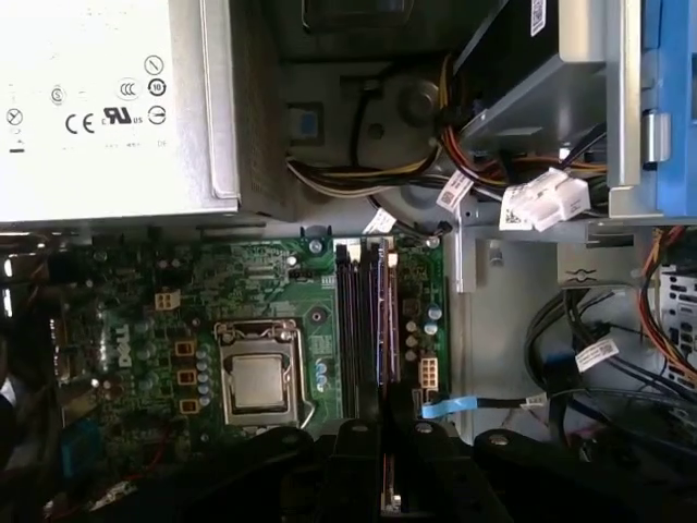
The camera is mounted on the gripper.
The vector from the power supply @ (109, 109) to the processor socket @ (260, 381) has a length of nineteen centimetres.
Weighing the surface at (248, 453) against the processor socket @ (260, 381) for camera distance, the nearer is the surface at (248, 453).
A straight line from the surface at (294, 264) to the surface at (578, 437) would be twenty-two centimetres long.
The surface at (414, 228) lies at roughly twenty-seven centimetres from the camera.
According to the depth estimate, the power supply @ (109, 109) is twelve centimetres from the camera.
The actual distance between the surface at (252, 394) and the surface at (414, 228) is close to fifteen centimetres.
